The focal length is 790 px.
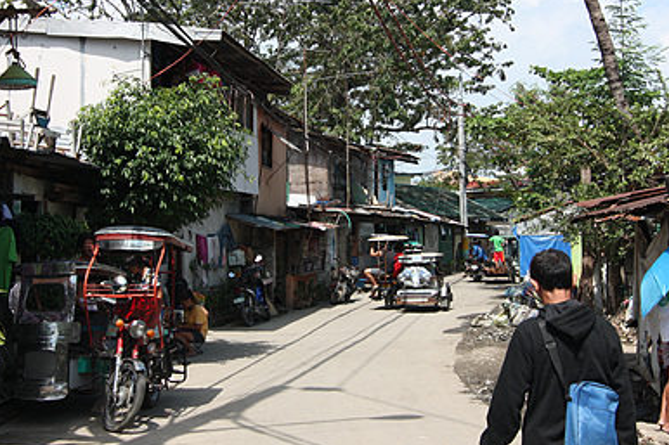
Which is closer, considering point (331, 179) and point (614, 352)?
point (614, 352)

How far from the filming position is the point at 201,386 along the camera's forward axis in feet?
38.1

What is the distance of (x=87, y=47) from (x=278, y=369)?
9.02 m

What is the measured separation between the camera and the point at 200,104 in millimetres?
13918

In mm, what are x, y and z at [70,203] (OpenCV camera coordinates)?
(-4736, -344, 14050)

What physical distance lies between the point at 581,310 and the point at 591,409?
1.54 feet

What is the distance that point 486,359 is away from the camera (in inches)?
566

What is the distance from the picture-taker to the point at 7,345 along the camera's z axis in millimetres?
9423

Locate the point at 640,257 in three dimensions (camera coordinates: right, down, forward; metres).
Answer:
(4.67, 0.52, 12.18)

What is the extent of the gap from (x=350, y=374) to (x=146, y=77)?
8.51m

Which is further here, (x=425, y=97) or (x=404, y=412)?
(x=425, y=97)

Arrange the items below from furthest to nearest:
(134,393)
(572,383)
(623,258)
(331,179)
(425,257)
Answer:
1. (331,179)
2. (425,257)
3. (623,258)
4. (134,393)
5. (572,383)

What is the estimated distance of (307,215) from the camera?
27.7m

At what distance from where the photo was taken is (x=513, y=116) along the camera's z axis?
1568 centimetres

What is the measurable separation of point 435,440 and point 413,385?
3.50m

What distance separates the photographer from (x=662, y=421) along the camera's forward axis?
8.41 meters

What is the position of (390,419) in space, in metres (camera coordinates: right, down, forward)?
(0.66, 2.32, 9.42)

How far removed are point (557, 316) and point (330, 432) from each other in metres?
5.31

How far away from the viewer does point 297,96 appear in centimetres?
3535

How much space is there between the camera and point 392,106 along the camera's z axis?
119 ft

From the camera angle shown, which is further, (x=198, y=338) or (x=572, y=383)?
(x=198, y=338)

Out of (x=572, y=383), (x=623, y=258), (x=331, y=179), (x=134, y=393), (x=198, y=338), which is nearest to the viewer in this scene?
(x=572, y=383)

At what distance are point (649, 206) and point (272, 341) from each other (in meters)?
9.76
